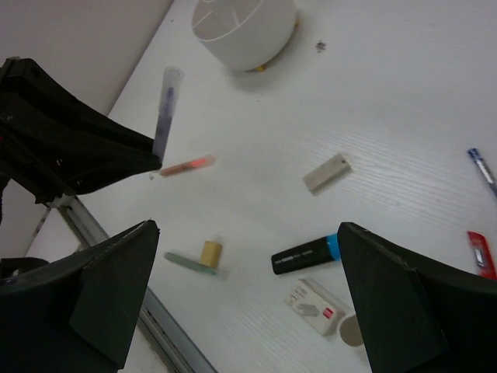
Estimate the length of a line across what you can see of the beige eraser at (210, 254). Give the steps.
True size ≈ 3.1 cm
Edges: (208, 265), (214, 242)
Apparent size = √((214 - 208)² + (265 - 242)²) = 24 px
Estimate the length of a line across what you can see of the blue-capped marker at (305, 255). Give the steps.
True size ≈ 2.5 cm
Edges: (302, 244), (308, 267)
Apparent size = √((308 - 302)² + (267 - 244)²) = 24 px
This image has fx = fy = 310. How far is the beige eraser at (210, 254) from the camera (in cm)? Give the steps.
Distance from the camera = focal length · true size / apparent size = 310 · 3.1 / 24 = 40.0 cm
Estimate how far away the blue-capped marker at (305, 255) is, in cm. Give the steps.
Distance from the camera = focal length · true size / apparent size = 310 · 2.5 / 24 = 32.3 cm
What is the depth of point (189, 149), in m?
0.524
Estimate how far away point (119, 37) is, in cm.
70.6
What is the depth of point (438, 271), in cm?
8.2
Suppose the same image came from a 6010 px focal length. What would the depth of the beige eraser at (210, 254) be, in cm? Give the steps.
Distance from the camera = focal length · true size / apparent size = 6010 · 3.1 / 24 = 776.3 cm
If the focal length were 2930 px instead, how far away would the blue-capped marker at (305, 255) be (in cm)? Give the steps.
Distance from the camera = focal length · true size / apparent size = 2930 · 2.5 / 24 = 305.2 cm
